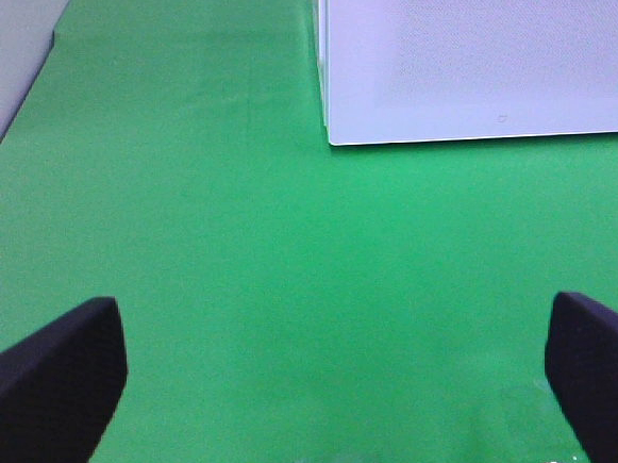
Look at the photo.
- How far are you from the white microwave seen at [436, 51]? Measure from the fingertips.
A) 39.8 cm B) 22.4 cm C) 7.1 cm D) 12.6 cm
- A)
